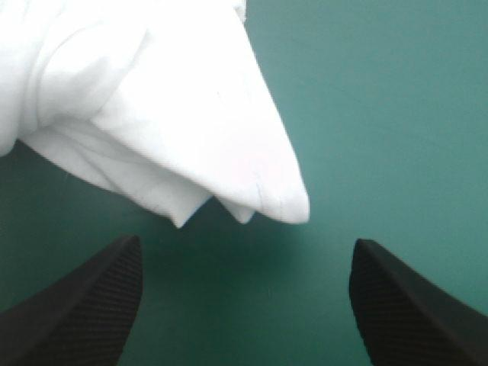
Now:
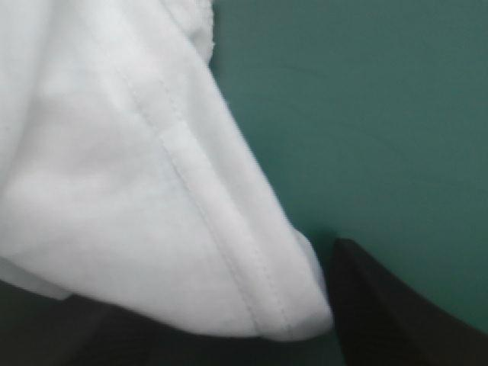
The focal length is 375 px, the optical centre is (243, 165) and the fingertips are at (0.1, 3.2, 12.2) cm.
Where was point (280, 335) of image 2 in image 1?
[274, 209]
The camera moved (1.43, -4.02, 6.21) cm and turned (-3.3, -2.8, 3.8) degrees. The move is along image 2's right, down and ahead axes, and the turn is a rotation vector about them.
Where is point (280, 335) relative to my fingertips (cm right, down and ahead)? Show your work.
In image 1: (274, 209)
Lens distortion: small
Corrected for the turn = (274, 209) rotated by (3.3, 2.8, -3.8) degrees = (294, 185)
Shift in y = 185 − 335 = -150 px
Pixels from centre = 185 − 165 = 20 px
Depth = (focal length × move down − pixels from centre × move ahead) / shift = (375 × (-4.02) − 20 × 6.21) / (-150) = (-1507.5 − 124.2) / (-150) = -1631.7 / (-150) = 10.9 cm
Right of the camera = (x − centre x) × depth / focal length = (280 − 243) × 10.9 / 375 = 1.1 cm
Down from the camera = (y − centre y) × depth / focal length = (335 − 165) × 10.9 / 375 = 4.9 cm
From the fingertips = (right, down, depth) − fingertips = (1.1, 4.9, 10.9) − (0.1, 3.2, 12.2) = (1.0, 1.7, -1.3) cm
Between the fingers? maybe
